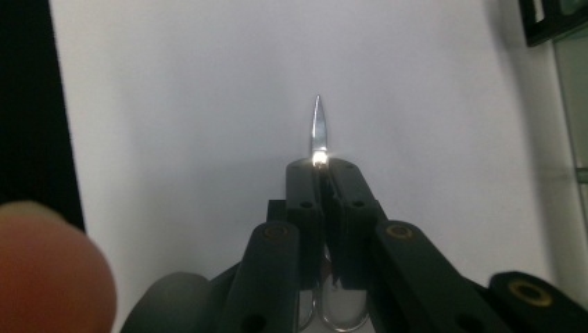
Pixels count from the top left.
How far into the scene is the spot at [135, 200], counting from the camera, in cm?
I'd estimate 12.0 centimeters.
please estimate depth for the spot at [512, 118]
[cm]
The spot at [512, 118] sits about 10.6 centimeters away.
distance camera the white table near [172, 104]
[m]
Depth: 0.118 meters.
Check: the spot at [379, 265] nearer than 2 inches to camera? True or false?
False.
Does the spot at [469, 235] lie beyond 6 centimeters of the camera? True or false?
True.
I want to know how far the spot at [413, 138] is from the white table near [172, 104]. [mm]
Close to 93 millimeters.
